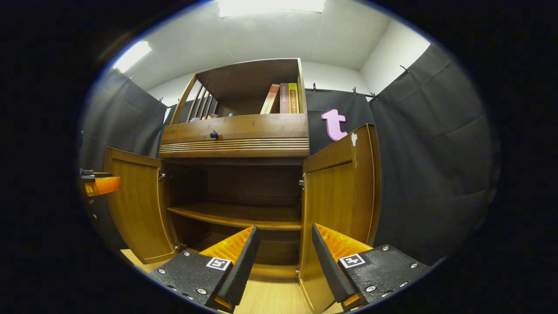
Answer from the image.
How far is the spot at pixel 181,104 from me, looking through this camera (cm)?
About 49.7 cm from the camera.

How far is the spot at pixel 175,113 from me, looking through this camera (cm)?
About 47.5 cm from the camera.

How far is the spot at pixel 377,97 from me, looking through this camera (cm)?
About 92.6 cm from the camera.

How far is the spot at pixel 383,236 from me, looking through this camera (cm)?
About 65.0 cm from the camera.

How far is the spot at pixel 341,151 from me, looking through this camera (cm)?
About 17.1 cm from the camera.

How far is the spot at pixel 366,225 from me, looking through this camera (cm)?
About 10.0 cm from the camera.

Report the depth value at the spot at pixel 266,90. Answer in cm.
About 79.9 cm.

What distance is there between the spot at pixel 383,236 and the spot at pixel 377,97 (cm)?
Roughly 130.5 cm.

